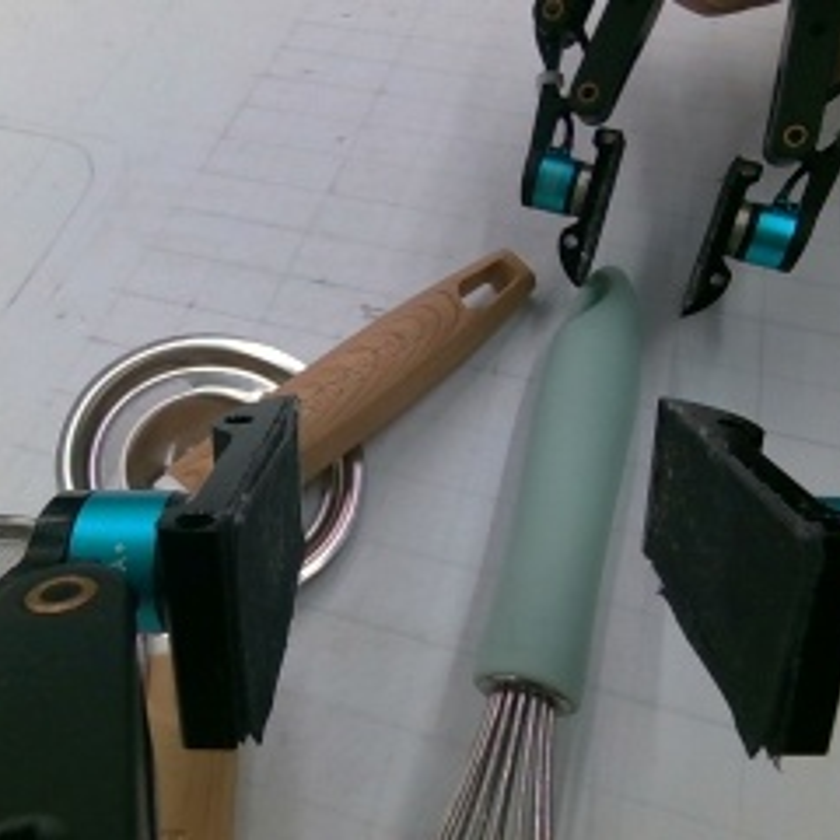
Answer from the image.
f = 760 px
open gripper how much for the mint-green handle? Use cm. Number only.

2.2

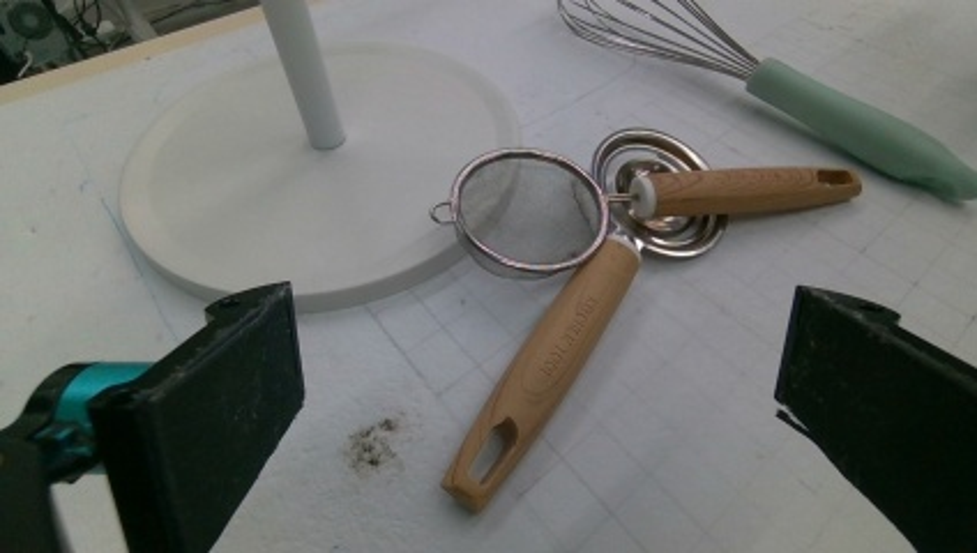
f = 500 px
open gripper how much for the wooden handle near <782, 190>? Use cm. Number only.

2.0

